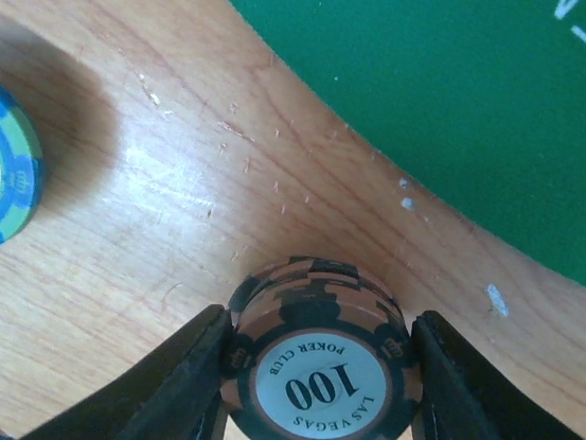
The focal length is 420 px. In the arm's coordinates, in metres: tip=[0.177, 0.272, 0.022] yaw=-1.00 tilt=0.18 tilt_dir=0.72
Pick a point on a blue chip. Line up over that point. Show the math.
Blue chip: pixel (11, 147)
Spot straight below the gripper: (326, 332)
Error right in the picture ~ -0.061 m
Error up in the picture ~ 0.044 m
Picture right, in the arm's axes = (cos(yaw), sin(yaw)) = (cos(-1.00), sin(-1.00)) = (0.540, -0.841)
Picture up, in the arm's axes = (-sin(yaw), cos(yaw)) = (0.841, 0.540)
Move = error right * picture right + error up * picture up = -0.061 * (0.540, -0.841) + 0.044 * (0.841, 0.540) = (0.004, 0.075) m
Target = tip + move = (0.177, 0.272) + (0.004, 0.075) = (0.181, 0.347) m
Distance to move = sqrt(0.004**2 + 0.075**2) = 0.075 m
Lined up already (within 0.02 m)? 0.075 >= 0.02, so no
